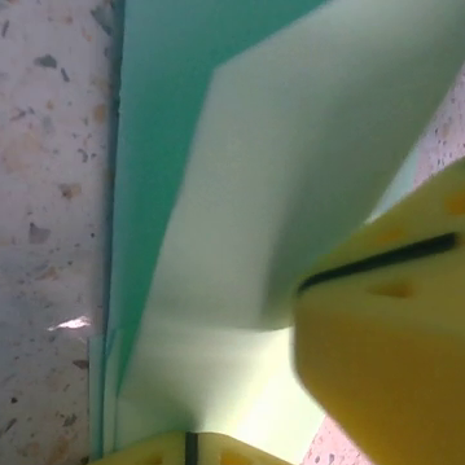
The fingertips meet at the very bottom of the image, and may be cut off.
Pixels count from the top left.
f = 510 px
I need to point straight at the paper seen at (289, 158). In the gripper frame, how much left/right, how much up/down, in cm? Move the gripper 1.6 cm to the right and 5.1 cm up.
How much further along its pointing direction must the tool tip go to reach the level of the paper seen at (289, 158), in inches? I'd say 0.7 in.
